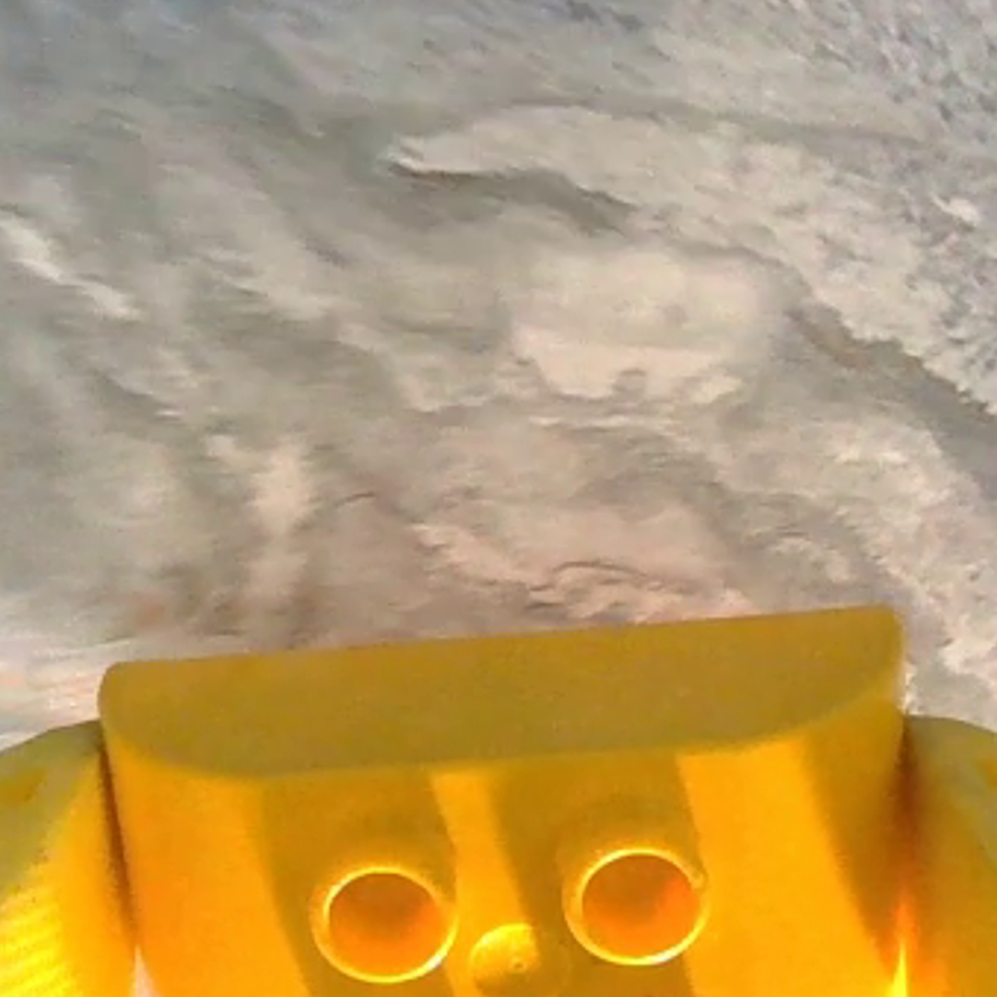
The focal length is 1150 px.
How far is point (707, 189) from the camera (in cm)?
10.4
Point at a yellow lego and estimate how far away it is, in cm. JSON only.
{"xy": [583, 842], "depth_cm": 7.3}
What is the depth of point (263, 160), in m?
0.103
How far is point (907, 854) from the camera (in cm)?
8.3
